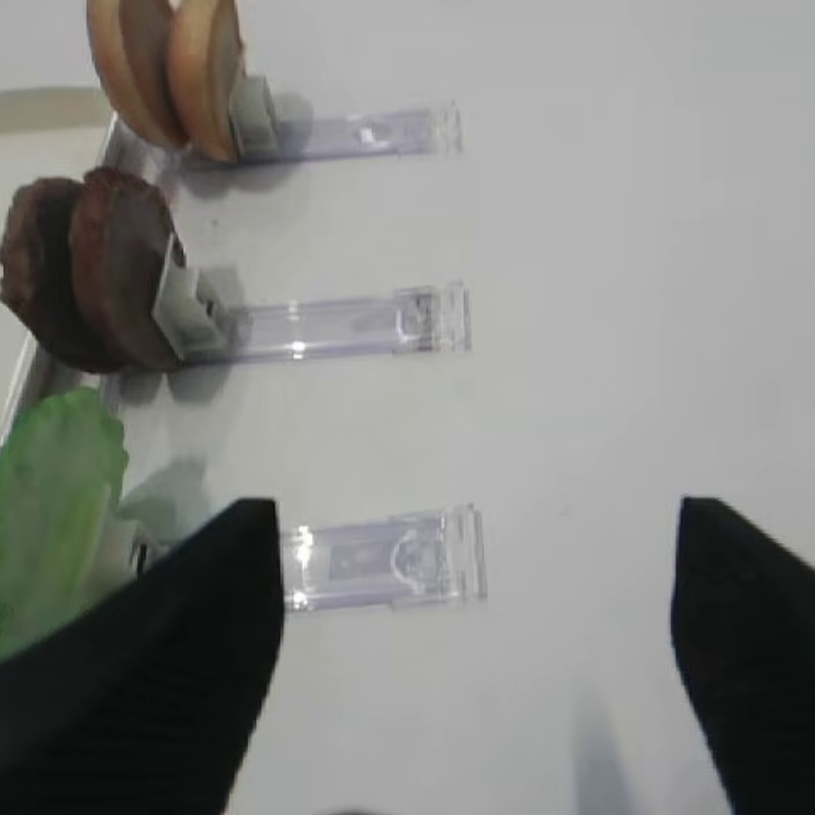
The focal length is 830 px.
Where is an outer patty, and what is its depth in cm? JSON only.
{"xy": [34, 250], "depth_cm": 33.8}
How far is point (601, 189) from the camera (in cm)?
45.6
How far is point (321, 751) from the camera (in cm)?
29.7
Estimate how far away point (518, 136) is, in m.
0.487
